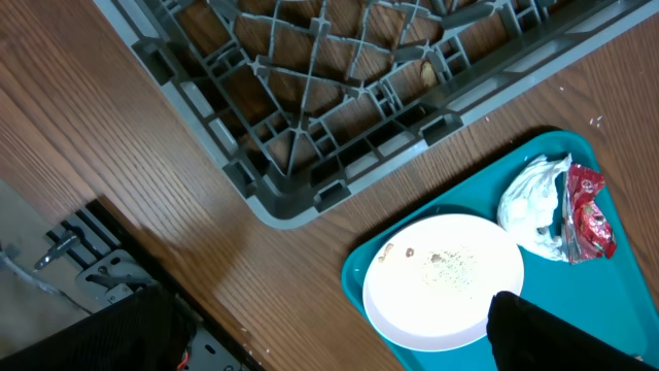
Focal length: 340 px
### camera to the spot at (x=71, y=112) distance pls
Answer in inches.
12.5 in

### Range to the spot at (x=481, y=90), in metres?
0.257 m

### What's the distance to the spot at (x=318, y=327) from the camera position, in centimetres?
41.9 cm

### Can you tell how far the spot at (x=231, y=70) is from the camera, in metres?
0.299 m

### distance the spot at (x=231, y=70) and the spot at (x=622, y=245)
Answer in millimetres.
475 mm

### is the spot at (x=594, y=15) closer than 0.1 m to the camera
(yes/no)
No

